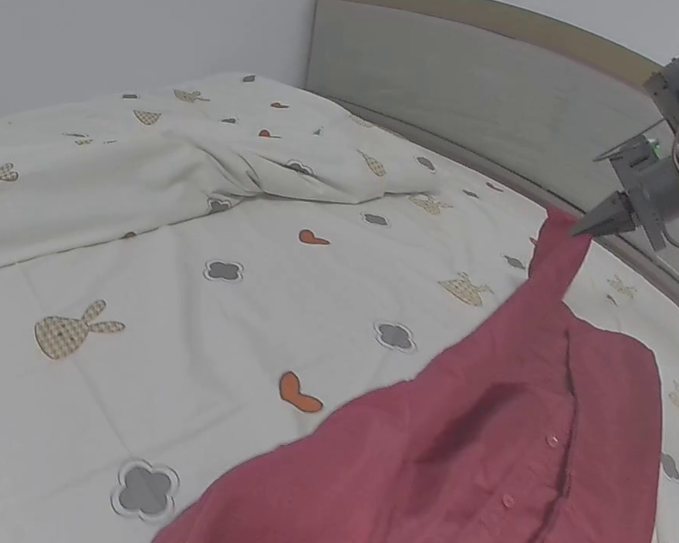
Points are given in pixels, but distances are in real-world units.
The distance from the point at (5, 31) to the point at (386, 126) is 100.5 cm.
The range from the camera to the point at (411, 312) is 46.1 cm.
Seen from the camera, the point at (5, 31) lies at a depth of 59.5 cm.
